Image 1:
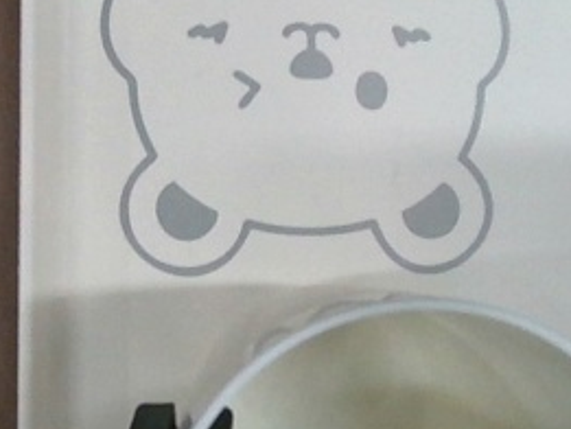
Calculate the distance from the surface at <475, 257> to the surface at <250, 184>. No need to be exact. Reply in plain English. The distance separating the surface at <475, 257> and the surface at <250, 184> is roughly 6cm.
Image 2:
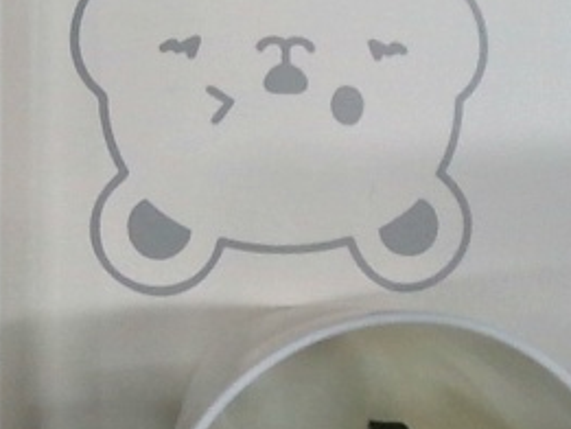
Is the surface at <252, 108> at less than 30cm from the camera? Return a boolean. true
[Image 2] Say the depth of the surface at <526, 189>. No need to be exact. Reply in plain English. Seen from the camera, the surface at <526, 189> lies at a depth of 22cm.
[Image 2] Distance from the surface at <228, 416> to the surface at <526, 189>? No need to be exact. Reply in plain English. The surface at <228, 416> lies at a distance from the surface at <526, 189> of about 9cm.
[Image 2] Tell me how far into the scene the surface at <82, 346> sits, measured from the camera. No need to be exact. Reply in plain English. The camera depth at the surface at <82, 346> is 20cm.
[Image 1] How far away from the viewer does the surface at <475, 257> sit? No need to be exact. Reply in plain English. Looking through the camera, the surface at <475, 257> is about 22cm away.
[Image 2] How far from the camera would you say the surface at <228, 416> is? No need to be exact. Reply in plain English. From where the picture was taken, the surface at <228, 416> is about 20cm away.
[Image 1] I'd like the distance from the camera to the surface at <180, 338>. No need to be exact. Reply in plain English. Looking through the camera, the surface at <180, 338> is about 21cm away.
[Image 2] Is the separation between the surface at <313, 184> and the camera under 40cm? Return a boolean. true
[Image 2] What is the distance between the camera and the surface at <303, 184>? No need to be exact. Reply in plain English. As far as I can tell, the surface at <303, 184> is 21cm from the camera.
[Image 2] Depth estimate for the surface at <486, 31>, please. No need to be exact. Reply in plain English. The surface at <486, 31> appears at a camera distance of 22cm.
